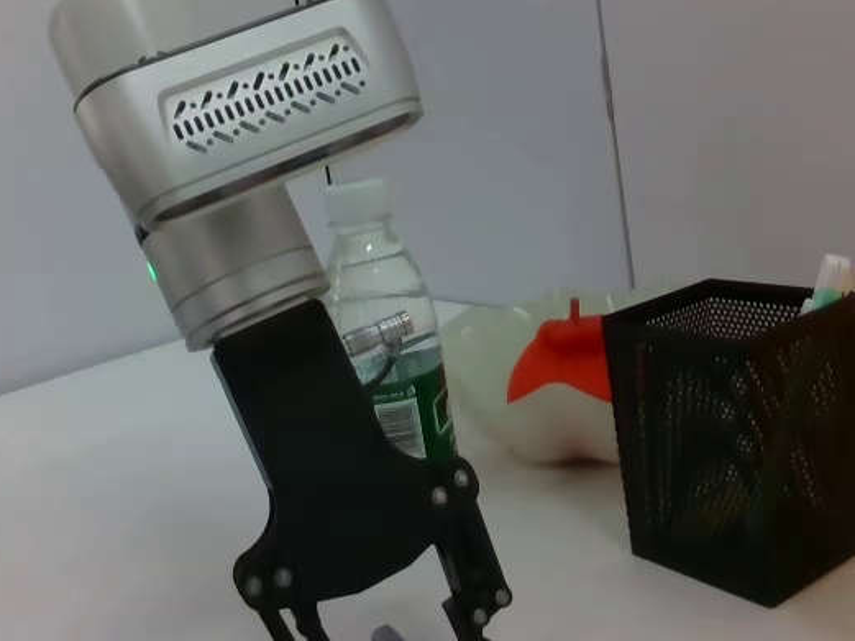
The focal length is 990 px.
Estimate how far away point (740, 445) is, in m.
0.377
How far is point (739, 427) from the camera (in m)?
0.376
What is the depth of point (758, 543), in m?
0.382
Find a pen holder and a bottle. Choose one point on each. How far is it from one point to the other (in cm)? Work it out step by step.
Pen holder: at (732, 386), depth ≈ 37.3 cm
Bottle: at (374, 279), depth ≈ 48.1 cm
Difference across the image ≈ 13.4 cm
Depth difference = 48.1 − 37.3 = 10.8 cm
Straight-line distance = √(difference across the image² + depth difference²) = √(13.4² + 10.8²) = 17.2 cm
